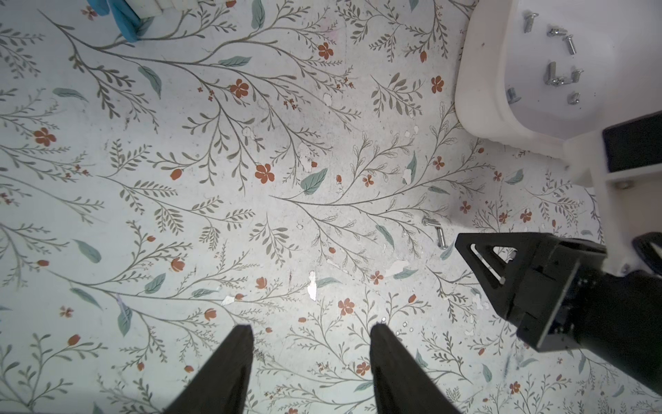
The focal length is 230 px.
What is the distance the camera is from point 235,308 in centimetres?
23.4

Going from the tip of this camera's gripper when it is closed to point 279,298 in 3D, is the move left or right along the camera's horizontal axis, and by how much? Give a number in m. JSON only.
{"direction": "left", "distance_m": 0.038}

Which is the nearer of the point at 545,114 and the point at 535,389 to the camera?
the point at 545,114

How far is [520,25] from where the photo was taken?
0.26 metres

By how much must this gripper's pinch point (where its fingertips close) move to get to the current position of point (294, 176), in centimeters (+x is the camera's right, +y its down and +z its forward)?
(-2.1, -7.8, 13.6)

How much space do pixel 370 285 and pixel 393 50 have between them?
0.23 metres

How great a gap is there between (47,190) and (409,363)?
11.22 inches

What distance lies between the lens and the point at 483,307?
0.30 meters

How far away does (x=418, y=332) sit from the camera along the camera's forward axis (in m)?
0.08

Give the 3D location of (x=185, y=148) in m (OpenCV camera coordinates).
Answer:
(-0.117, -0.048, 0.210)

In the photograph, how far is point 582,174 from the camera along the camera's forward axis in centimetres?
16.3

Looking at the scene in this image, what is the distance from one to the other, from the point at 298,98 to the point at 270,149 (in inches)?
2.08

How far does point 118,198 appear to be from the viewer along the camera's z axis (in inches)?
8.00

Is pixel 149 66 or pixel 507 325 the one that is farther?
pixel 507 325

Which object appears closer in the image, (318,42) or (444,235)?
(318,42)

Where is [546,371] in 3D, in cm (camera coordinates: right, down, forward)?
(33.5, 22.4, 33.5)

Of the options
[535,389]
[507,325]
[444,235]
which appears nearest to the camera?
[444,235]

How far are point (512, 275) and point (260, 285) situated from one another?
0.713 ft

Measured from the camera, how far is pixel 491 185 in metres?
0.28

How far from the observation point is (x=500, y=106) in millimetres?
202

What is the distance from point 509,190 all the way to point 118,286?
0.43 metres

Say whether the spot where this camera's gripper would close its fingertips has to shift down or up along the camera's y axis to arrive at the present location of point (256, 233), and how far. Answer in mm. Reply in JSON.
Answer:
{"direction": "up", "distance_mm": 24}

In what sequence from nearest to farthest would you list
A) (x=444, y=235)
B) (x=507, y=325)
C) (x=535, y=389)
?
1. (x=444, y=235)
2. (x=507, y=325)
3. (x=535, y=389)

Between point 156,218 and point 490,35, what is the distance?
337mm

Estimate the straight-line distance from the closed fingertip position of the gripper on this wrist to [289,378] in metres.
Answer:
0.20

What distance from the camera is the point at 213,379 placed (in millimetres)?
67

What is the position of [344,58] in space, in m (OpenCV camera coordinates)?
(0.029, -0.135, 0.227)
